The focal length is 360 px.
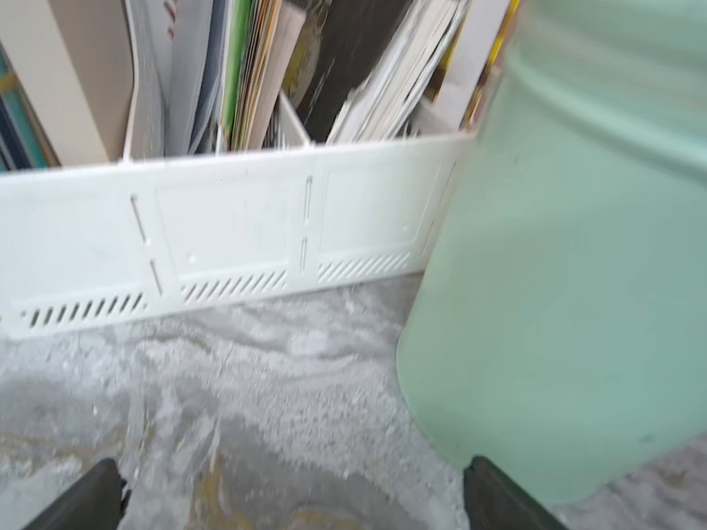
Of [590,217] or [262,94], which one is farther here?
[262,94]

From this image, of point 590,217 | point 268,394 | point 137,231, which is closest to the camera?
point 590,217

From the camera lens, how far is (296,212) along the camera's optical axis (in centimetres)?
18.1

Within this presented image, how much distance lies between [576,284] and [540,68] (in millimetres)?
52

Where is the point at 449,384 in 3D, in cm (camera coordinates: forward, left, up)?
(15.2, -3.8, -4.6)

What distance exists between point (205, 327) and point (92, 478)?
13.5 cm

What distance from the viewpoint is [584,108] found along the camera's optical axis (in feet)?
0.29

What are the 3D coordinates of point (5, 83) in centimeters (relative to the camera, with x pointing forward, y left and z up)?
(12.6, 14.1, 6.9)

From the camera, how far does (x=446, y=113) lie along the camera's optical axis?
0.27 metres

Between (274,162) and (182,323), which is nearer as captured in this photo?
(274,162)

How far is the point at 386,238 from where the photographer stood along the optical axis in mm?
220

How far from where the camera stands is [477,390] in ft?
0.46

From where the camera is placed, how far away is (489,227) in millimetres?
120

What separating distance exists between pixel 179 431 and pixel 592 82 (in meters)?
0.19

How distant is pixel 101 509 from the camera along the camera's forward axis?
0.231 feet

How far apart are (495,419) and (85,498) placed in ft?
0.43

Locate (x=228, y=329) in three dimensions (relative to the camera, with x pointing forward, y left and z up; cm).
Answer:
(20.3, 7.5, -3.6)

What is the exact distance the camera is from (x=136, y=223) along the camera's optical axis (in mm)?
152

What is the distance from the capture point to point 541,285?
111mm

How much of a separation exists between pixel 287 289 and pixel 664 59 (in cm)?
17.6

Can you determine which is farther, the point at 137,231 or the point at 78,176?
the point at 137,231

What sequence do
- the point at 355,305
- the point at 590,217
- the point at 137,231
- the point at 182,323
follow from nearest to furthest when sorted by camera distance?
the point at 590,217
the point at 137,231
the point at 182,323
the point at 355,305

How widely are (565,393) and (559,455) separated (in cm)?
3.2
